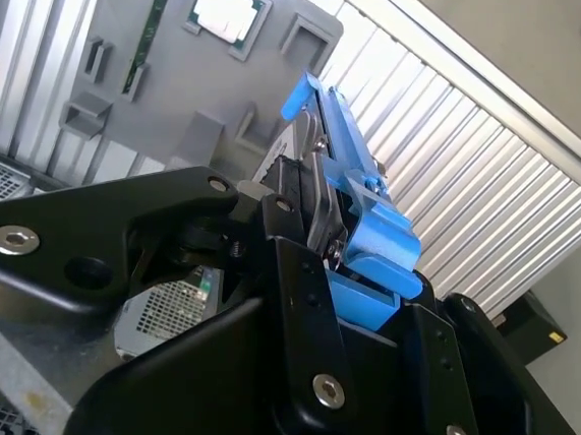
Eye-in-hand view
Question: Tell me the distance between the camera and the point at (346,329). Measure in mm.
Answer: 95 mm

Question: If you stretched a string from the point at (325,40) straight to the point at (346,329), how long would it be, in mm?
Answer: 352 mm

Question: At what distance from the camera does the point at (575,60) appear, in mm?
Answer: 1124 mm

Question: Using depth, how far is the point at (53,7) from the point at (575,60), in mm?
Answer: 1302 mm

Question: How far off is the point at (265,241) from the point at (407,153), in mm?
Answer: 408 mm

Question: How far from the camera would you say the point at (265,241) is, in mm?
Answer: 99 mm

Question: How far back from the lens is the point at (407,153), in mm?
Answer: 472 mm

